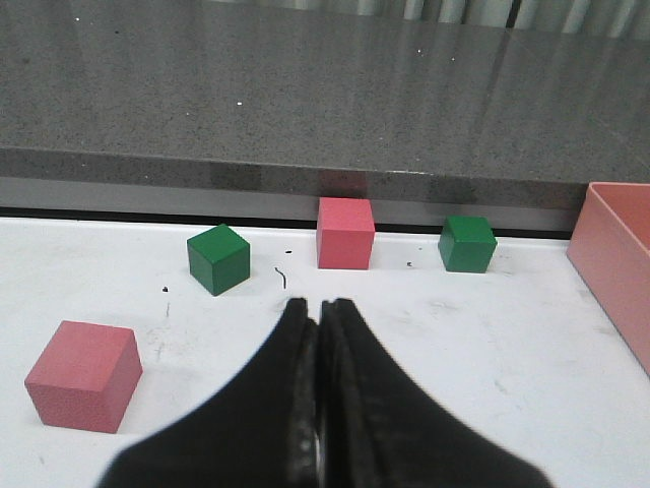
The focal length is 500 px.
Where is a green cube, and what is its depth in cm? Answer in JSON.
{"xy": [219, 254], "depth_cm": 50.9}
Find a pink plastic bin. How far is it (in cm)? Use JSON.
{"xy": [607, 251], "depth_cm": 55.2}
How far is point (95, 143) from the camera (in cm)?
56.4
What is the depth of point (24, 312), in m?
0.488
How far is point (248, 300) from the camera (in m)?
0.528
